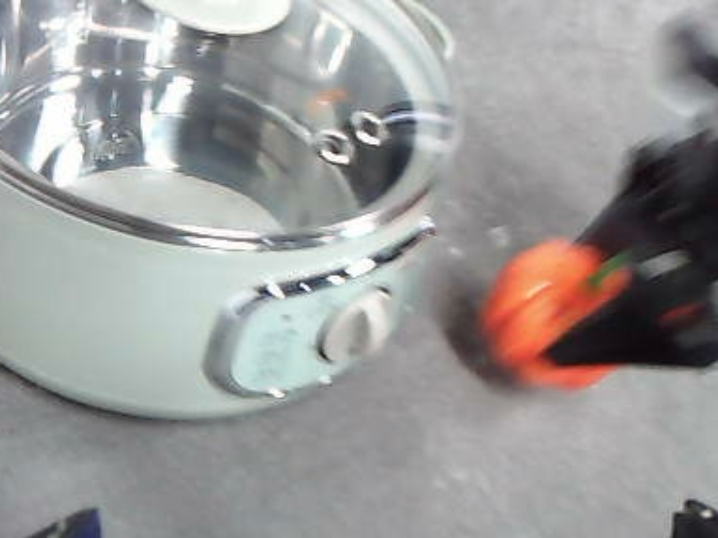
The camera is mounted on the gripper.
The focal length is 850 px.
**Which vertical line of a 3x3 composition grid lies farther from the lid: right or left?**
right

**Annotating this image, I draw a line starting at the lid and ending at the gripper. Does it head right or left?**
right

